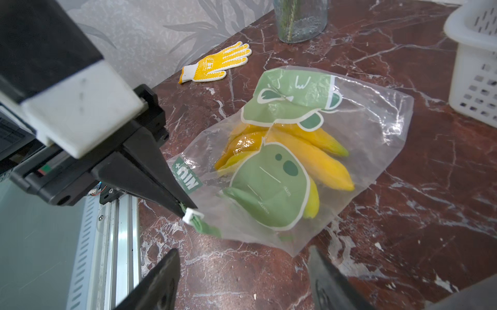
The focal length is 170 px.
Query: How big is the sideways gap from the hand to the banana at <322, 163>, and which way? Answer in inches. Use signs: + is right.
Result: 3.5
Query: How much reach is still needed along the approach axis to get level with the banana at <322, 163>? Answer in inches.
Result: 4.4
